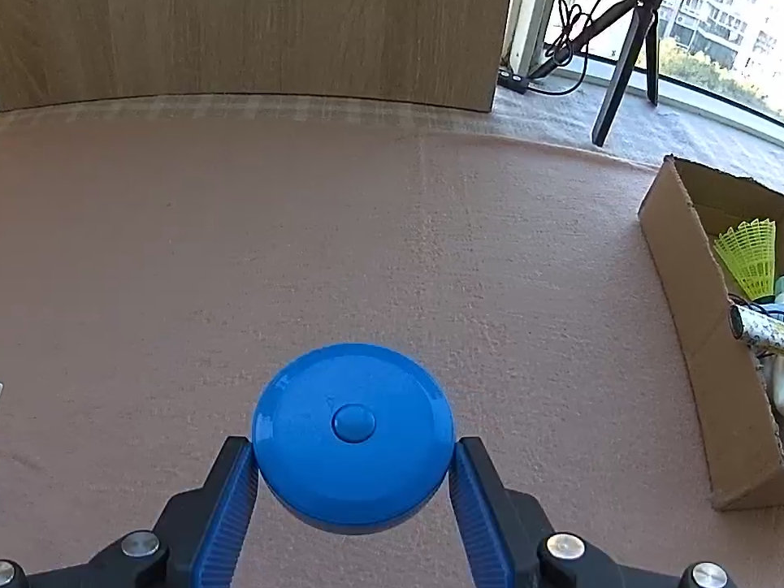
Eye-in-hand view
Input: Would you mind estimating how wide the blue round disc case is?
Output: 0.049 metres
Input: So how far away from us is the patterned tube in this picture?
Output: 0.204 metres
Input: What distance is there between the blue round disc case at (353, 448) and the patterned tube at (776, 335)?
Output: 0.254 metres
